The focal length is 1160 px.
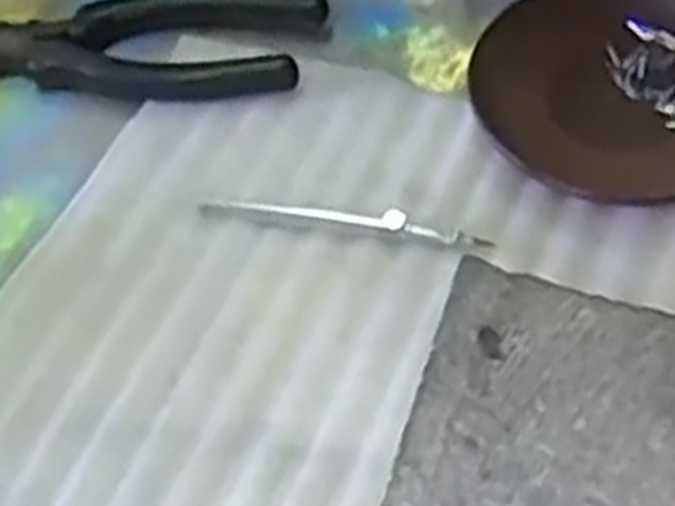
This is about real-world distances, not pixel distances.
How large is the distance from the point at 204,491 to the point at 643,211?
18.0cm

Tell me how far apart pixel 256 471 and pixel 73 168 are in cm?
15.2

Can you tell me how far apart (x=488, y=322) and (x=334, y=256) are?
9.7 centimetres

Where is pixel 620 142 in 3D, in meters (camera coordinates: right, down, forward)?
(0.107, -0.042, 0.435)

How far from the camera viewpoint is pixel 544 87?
458 mm

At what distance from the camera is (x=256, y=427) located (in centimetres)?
38.3

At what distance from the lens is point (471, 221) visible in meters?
0.426

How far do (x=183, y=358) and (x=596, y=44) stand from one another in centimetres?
20.8

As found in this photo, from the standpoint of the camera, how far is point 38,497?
374 millimetres

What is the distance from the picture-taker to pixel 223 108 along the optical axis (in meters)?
0.467

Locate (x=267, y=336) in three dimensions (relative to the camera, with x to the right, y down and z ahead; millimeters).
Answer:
(-24, 29, 404)

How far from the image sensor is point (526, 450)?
1.012 ft

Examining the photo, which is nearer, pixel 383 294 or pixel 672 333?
pixel 672 333

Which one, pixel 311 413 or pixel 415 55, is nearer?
pixel 311 413

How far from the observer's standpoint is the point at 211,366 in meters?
0.400

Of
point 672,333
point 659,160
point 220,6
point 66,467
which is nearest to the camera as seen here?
point 672,333

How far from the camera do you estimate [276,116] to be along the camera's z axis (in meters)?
0.462

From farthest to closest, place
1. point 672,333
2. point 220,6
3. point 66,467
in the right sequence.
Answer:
point 220,6, point 66,467, point 672,333

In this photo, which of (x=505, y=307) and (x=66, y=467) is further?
(x=66, y=467)

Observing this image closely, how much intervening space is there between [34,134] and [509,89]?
7.49 inches

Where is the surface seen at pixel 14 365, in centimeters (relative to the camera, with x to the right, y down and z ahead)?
(-11.2, 3.9, 40.5)

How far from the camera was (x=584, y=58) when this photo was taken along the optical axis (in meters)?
0.462

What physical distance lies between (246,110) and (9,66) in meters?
0.103
